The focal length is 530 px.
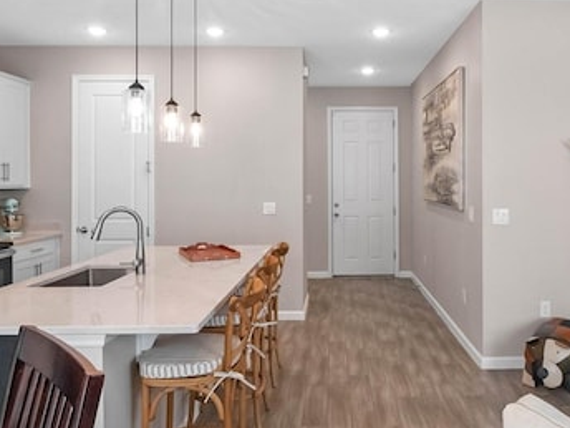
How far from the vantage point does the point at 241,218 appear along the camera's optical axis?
17.1 ft

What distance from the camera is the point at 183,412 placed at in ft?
10.1

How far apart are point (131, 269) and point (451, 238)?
2.89 meters

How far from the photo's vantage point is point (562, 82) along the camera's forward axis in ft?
11.8

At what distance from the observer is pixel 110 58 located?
5201 mm

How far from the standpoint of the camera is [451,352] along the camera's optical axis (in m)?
4.22

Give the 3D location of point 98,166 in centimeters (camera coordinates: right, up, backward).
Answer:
(-175, 47, -526)

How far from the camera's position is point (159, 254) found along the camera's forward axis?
3.75 meters

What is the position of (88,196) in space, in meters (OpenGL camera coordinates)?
(-1.84, 0.19, -5.29)

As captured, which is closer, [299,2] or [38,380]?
[38,380]

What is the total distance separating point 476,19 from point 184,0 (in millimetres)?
2164

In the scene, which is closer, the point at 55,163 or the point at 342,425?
the point at 342,425

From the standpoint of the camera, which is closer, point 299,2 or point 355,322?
point 299,2

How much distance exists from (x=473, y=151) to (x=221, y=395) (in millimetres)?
2457

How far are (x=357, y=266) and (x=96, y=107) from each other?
156 inches

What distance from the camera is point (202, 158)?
520 centimetres

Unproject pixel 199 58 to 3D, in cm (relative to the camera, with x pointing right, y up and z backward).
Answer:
(-81, 151, -513)

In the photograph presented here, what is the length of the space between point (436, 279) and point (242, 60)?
2.98 metres

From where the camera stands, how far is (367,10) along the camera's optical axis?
154 inches

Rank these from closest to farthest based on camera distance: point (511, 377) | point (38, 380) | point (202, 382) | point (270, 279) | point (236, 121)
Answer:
point (38, 380) < point (202, 382) < point (270, 279) < point (511, 377) < point (236, 121)

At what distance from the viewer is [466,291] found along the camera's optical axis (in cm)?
424

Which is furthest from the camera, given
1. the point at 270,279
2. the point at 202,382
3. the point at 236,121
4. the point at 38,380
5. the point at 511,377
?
the point at 236,121

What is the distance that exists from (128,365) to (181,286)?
0.45 meters
